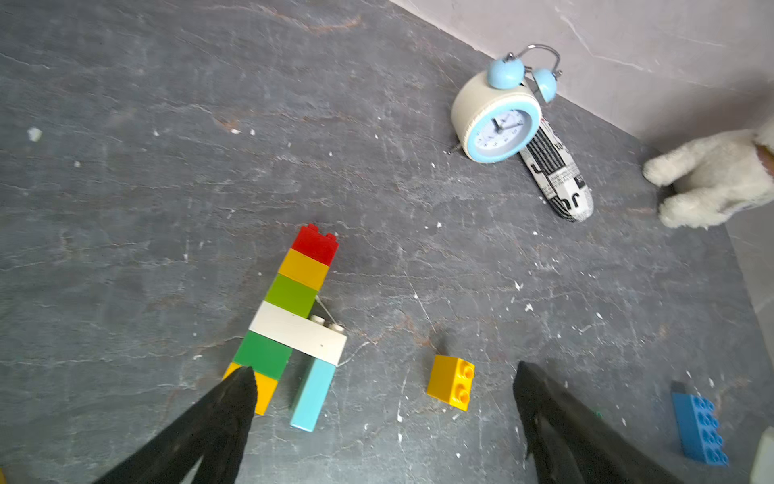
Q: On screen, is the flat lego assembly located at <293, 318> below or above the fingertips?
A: In the photo, the flat lego assembly located at <293, 318> is above the fingertips.
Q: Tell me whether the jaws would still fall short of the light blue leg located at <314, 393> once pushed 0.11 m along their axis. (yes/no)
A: no
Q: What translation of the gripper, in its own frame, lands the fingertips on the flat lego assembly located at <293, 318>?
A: Measured from the fingertips in the tool frame, the flat lego assembly located at <293, 318> lies 0.065 m left, 0.047 m down and 0.081 m forward.
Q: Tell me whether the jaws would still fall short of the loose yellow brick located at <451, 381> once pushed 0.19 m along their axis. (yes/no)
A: no
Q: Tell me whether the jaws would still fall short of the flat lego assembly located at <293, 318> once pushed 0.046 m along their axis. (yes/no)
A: yes
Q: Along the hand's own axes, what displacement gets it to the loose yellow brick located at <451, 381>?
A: Go 0.051 m right, 0.103 m down and 0.075 m forward.
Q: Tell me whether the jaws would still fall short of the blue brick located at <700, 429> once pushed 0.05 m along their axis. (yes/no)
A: yes
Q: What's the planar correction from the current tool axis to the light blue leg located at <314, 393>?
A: Aligning the claw with the light blue leg located at <314, 393> in the gripper's frame takes 0.047 m left and 0.082 m down.
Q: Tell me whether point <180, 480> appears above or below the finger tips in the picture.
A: In the picture, point <180, 480> is below the finger tips.
